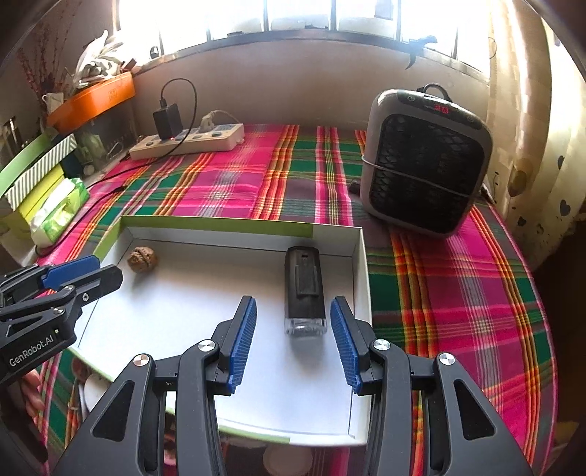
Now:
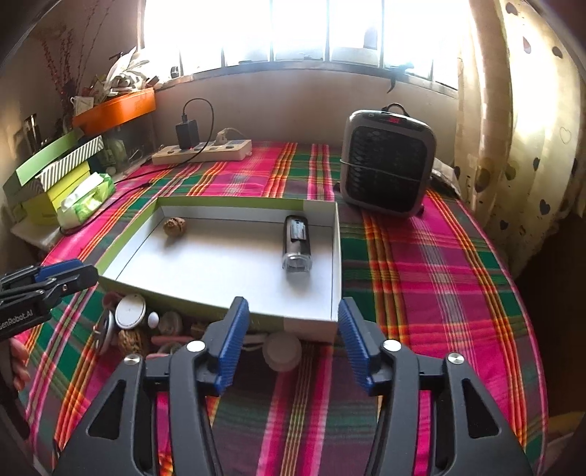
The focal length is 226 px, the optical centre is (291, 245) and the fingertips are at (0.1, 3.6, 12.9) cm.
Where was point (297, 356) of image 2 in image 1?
[305, 468]
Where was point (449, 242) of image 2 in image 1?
[488, 269]
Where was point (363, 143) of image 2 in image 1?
[398, 138]
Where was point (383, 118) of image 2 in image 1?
[428, 105]
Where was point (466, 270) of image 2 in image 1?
[505, 310]
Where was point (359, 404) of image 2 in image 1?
out of view
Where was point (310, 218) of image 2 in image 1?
[322, 247]
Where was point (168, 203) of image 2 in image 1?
[135, 223]
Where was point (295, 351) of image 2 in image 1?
[304, 463]
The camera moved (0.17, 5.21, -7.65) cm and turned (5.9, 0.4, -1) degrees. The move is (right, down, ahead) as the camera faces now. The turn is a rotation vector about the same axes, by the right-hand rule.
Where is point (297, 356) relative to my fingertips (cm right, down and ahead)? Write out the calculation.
Same point in image 1: (305, 468)
Lens distortion: too large to triangulate
Estimated depth ~ 14.0 cm
Right of the camera ~ 0.4 cm
Down from the camera ~ 7.5 cm
From the fingertips = (right, down, depth) - fingertips = (0.4, 7.5, 14.0) - (0.1, 3.6, 12.9) = (0.3, 3.9, 1.1) cm
Between the fingers? no
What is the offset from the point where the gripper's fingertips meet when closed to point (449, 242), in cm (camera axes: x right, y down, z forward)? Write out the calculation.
Same point in image 1: (488, 269)
Lens distortion: too large to triangulate
Estimated depth ~ 24.9 cm
Right of the camera ~ 21.2 cm
Down from the camera ~ -0.4 cm
From the fingertips = (right, down, depth) - fingertips = (21.2, -0.4, 24.9) - (0.1, 3.6, 12.9) = (21.1, -4.0, 12.0) cm
Between the fingers? no
